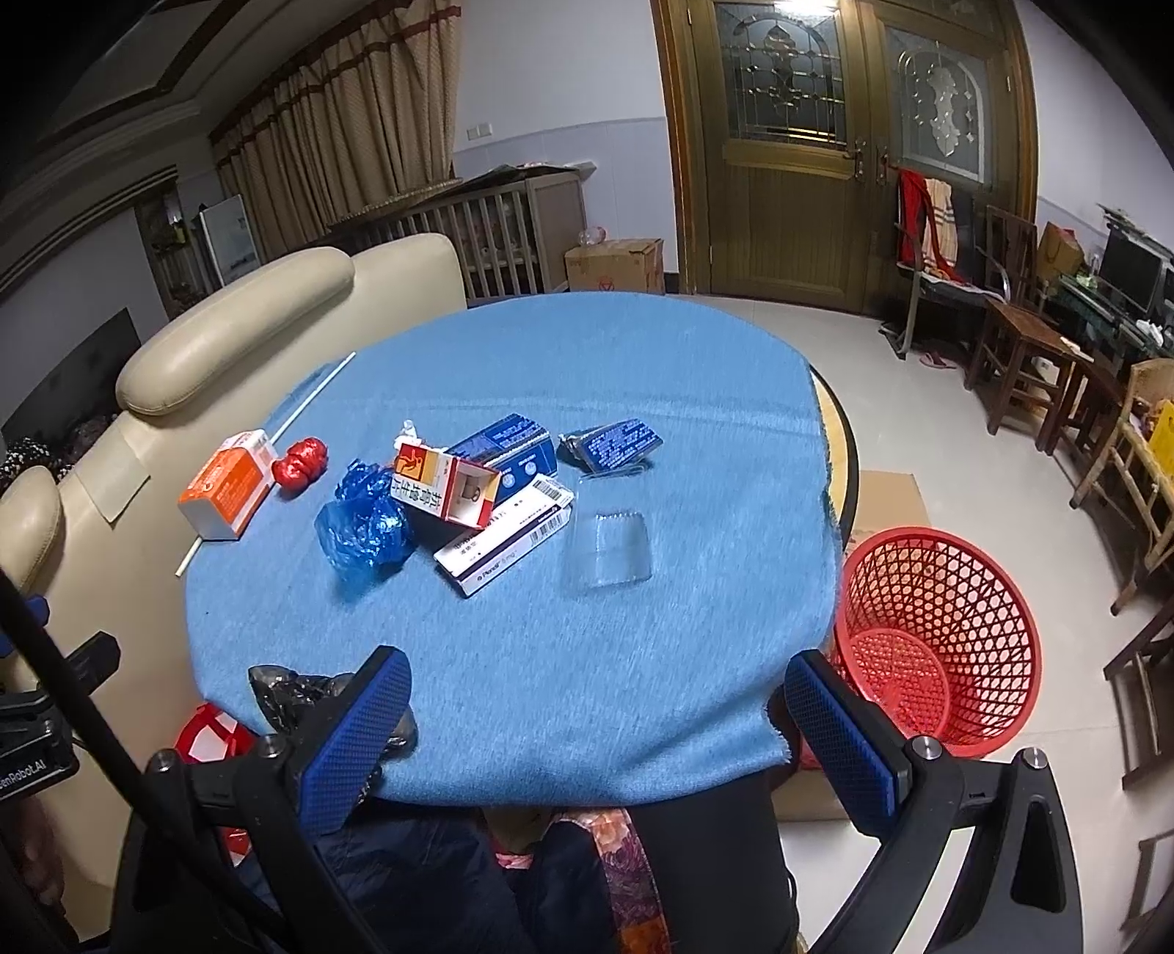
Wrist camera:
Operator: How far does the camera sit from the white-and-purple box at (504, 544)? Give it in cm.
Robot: Maybe 33.3 cm.
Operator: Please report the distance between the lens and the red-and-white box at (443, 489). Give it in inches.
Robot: Estimated at 12.3 in.
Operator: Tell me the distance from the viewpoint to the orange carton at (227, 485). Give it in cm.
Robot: It's 39.1 cm away.
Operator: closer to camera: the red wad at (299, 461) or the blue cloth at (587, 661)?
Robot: Pretty sure it's the blue cloth.
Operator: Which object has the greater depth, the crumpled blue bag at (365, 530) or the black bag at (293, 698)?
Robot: The farther one is the crumpled blue bag.
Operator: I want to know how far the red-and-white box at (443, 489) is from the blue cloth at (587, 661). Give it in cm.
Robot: My estimate is 15.7 cm.
